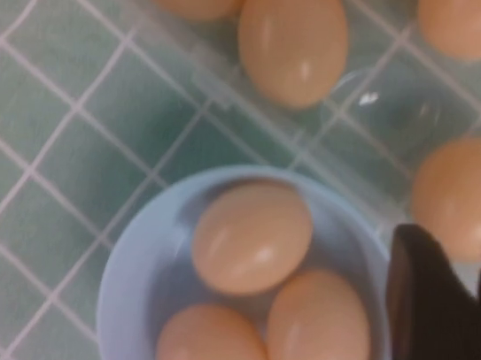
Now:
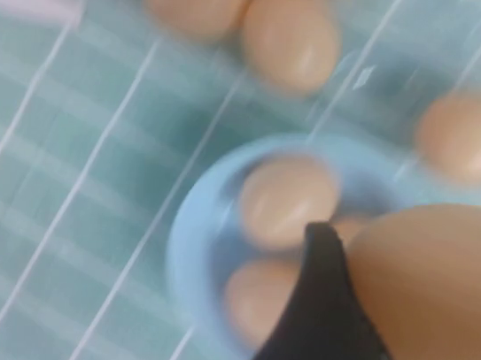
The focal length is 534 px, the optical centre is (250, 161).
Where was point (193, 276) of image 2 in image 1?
[131, 308]
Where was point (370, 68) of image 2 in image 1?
[373, 96]
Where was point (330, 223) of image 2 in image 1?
[296, 273]
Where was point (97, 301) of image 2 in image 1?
[27, 313]
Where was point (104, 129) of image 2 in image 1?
[60, 121]
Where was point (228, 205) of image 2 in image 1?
[187, 230]
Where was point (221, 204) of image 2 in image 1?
[179, 227]
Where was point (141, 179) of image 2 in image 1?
[94, 183]
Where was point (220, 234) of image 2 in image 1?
[173, 261]
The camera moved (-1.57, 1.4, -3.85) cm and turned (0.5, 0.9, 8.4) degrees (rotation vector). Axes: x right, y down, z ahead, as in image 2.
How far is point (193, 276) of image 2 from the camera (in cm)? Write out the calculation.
In image 1: (131, 308)
Lens distortion: small
With the camera's turn undone = (131, 308) rotated by (-0.5, -0.9, -8.4) degrees = (145, 330)
Shift in y = 330 − 276 = 54 px
Pixels from centre = 330 − 161 = 169 px
Depth = (focal length × move down − pixels from centre × move ahead) / shift = (534 × 1.4 − 169 × (-3.85)) / 54 = (747.6 − (-650.65)) / 54 = 1398.25 / 54 = 25.9 cm
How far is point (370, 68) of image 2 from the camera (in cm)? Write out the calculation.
In image 1: (373, 96)
Lens distortion: small
With the camera's turn undone = (373, 96) rotated by (-0.5, -0.9, -8.4) degrees = (354, 84)
Shift in x = 354 − 370 = -16 px
Pixels from centre = 354 − 250 = 104 px
Depth = (focal length × move right − pixels from centre × move ahead) / shift = (534 × (-1.57) − 104 × (-3.85)) / (-16) = (-838.38 − (-400.4)) / (-16) = -437.98 / (-16) = 27.4 cm
